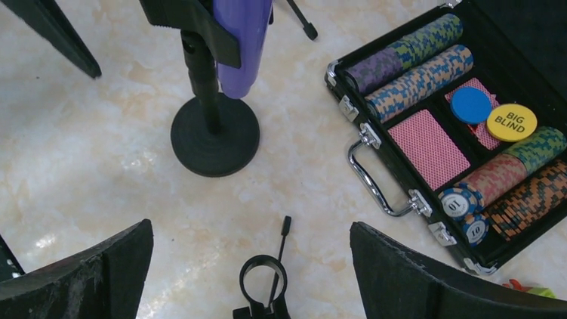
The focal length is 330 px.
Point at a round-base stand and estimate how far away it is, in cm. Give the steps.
Position in the image: (214, 154)
Edges: (171, 143), (259, 128)
Span in the image = √((259 - 171)² + (143 - 128)²) = 89 px
Physical span ≈ 10.9 cm
Depth = focal length × physical span / span in the image = 330 × 10.9 / 89 = 40.4 cm
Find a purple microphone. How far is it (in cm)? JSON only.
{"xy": [242, 15], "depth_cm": 17.0}
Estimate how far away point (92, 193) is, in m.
0.387
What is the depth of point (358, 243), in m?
0.137
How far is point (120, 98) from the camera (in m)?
0.420
